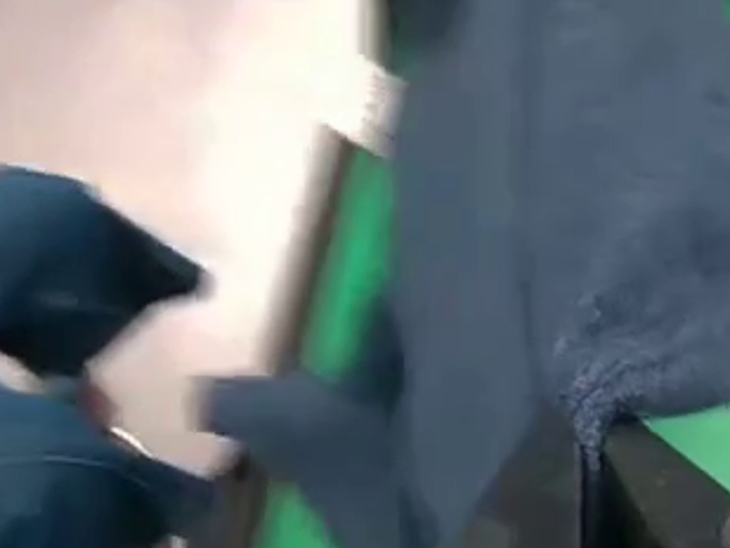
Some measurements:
Query: How far back from the lens is point x=261, y=187?
A) 115.8 inches B) 57.7 inches C) 466.1 inches D) 232.3 inches
Result: B)
Query: i need the depth for point x=57, y=279
A) 63.1 inches B) 15.8 inches C) 31.6 inches D) 7.9 inches
Result: C)
Query: How far is point x=133, y=183 from me, looking through this camera?
A) 572.4 inches B) 271.8 inches C) 61.3 inches D) 129.0 inches
Result: C)
Query: Could you estimate how far point x=147, y=513 is from the camera?
A) 62.8 inches B) 40.7 inches C) 96.7 inches D) 26.4 inches
Result: D)
Query: checking depth order, point x=256, y=511 or point x=178, y=265 nearer the camera?
A) point x=178, y=265 B) point x=256, y=511
Result: B)
Query: Kindly provide the distance between point x=57, y=279 and point x=133, y=183.
A) 30.9 inches B) 5.0 inches C) 16.9 inches D) 9.2 inches
Result: A)
